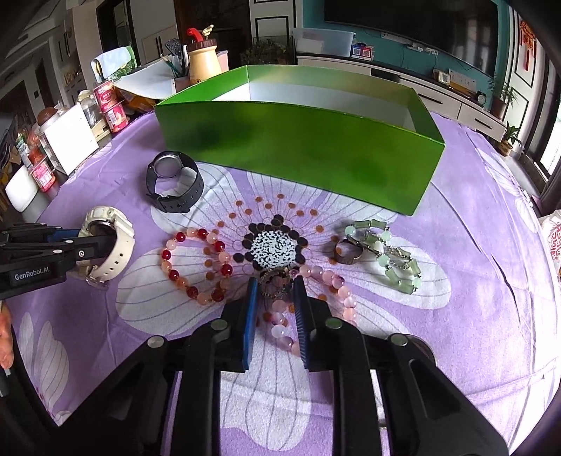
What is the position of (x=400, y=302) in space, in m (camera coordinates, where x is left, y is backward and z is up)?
(-0.080, -0.118, -0.048)

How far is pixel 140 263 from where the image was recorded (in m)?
0.144

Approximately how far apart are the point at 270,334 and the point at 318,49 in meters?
1.886

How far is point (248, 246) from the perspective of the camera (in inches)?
5.98

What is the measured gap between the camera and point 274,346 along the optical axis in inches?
4.27

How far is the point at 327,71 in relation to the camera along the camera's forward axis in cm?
25.4

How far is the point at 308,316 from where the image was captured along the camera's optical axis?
8.4 cm

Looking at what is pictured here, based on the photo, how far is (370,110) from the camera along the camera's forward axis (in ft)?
0.894

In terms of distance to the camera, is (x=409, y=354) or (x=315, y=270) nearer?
(x=409, y=354)

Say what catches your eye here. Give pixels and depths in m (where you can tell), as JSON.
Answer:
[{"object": "cream watch", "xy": [123, 245], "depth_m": 0.134}, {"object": "green box", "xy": [298, 154], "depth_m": 0.166}, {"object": "ring", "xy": [346, 250]}, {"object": "green stone bracelet", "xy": [389, 256]}, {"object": "pale pink bead bracelet", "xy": [328, 275]}]

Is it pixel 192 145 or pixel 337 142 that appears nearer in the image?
pixel 337 142

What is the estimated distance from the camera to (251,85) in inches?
12.54

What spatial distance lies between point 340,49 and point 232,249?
1.823 m

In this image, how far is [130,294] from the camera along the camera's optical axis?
128 millimetres

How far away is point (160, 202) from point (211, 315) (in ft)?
0.349

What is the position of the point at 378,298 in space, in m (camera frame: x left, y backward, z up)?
(-0.064, -0.122, -0.045)

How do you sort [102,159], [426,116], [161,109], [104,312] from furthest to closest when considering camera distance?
[102,159] → [161,109] → [426,116] → [104,312]

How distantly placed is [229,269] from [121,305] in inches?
3.57
